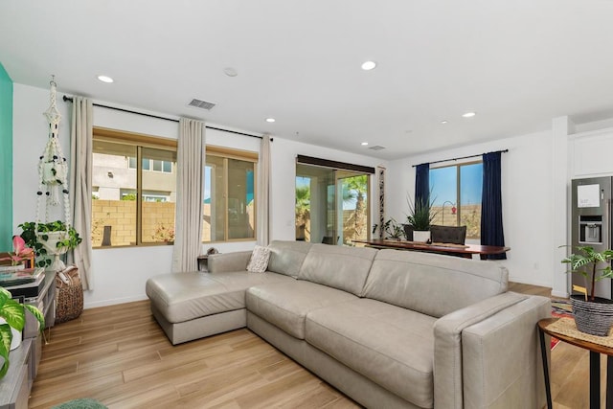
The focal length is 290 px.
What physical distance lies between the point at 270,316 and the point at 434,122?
12.4 ft

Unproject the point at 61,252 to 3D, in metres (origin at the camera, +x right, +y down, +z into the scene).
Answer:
(-2.69, 0.53, 3.18)

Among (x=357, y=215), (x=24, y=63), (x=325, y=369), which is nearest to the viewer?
(x=325, y=369)

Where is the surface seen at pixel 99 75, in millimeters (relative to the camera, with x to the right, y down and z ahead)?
(-2181, -1360, 3035)

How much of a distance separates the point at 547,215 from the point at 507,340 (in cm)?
479

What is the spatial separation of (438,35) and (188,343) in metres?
3.42

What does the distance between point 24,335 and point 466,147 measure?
6907 millimetres

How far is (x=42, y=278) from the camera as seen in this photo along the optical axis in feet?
7.38

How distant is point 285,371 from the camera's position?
2186 millimetres

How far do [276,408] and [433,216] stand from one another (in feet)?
18.4

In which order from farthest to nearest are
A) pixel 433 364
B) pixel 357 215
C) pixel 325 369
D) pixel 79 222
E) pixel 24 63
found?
1. pixel 357 215
2. pixel 79 222
3. pixel 24 63
4. pixel 325 369
5. pixel 433 364

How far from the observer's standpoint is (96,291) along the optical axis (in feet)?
12.1

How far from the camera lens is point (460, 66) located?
282cm

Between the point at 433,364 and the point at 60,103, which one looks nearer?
the point at 433,364

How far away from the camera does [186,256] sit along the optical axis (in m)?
4.20

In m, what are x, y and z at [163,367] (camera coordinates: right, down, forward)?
(-1.11, 1.26, 2.23)

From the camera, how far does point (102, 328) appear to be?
299 cm

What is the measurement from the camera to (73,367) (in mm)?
2229

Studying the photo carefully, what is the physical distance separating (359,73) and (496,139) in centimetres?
399

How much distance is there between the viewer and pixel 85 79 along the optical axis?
3143 millimetres

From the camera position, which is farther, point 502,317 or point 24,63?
point 24,63

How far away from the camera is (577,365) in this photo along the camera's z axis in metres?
2.29

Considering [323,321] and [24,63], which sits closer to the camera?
[323,321]
